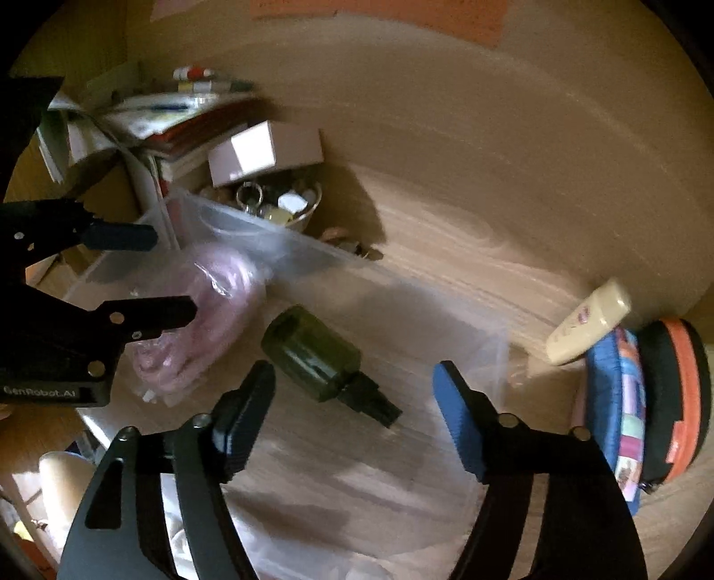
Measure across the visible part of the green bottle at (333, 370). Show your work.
Actual size: about 4.0 cm
Endpoints: (312, 397), (354, 345)
Apparent size = sqrt((354 - 312)^2 + (397 - 345)^2) = 67 px
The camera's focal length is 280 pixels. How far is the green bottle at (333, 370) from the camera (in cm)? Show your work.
Depth = focal length * actual size / apparent size = 280 * 4.0 / 67 = 16.7 cm
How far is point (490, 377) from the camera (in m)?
0.128
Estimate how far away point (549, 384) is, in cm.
20.1
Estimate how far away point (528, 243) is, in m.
0.201
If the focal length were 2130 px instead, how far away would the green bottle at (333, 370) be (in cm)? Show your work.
Depth = focal length * actual size / apparent size = 2130 * 4.0 / 67 = 127.2 cm
